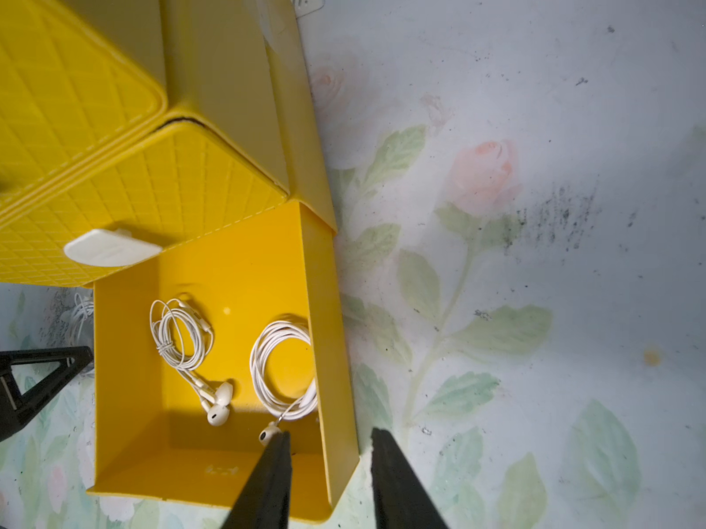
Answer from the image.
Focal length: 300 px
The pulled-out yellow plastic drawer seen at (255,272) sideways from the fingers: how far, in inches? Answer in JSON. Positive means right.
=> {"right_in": -2.3}
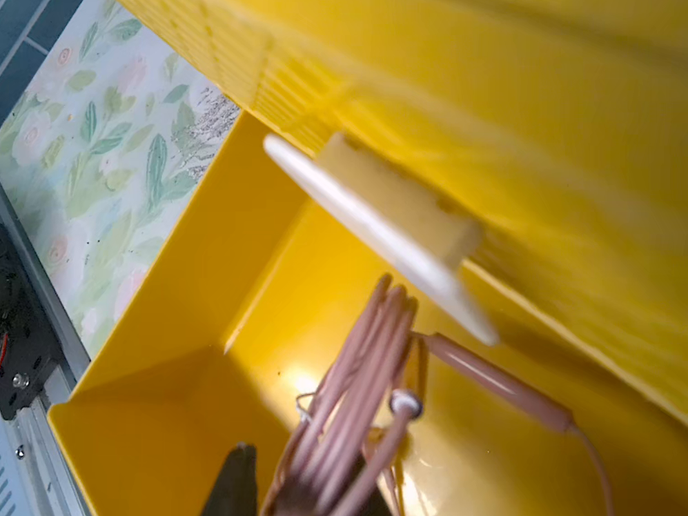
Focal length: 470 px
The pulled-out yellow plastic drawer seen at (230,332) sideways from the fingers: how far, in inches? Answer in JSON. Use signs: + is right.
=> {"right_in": -1.0}
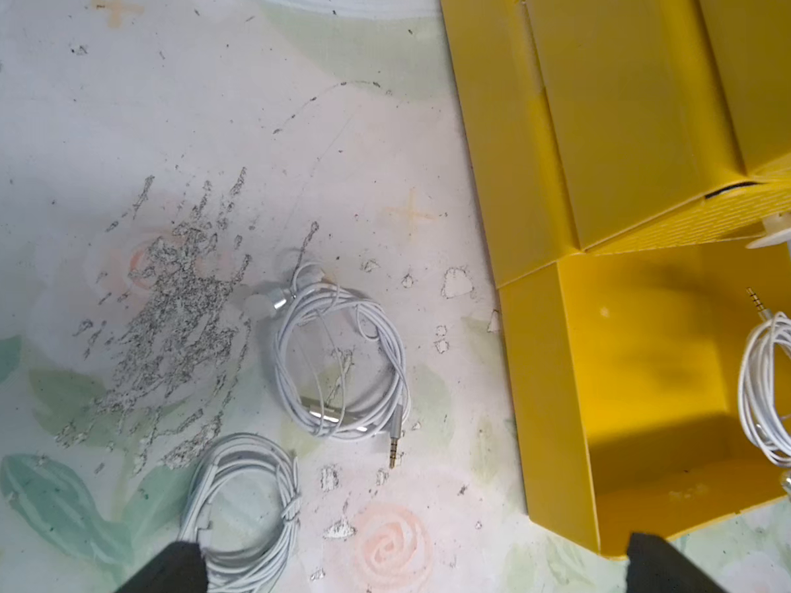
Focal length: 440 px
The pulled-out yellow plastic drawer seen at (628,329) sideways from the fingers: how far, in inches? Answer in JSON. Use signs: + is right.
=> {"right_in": 5.8}
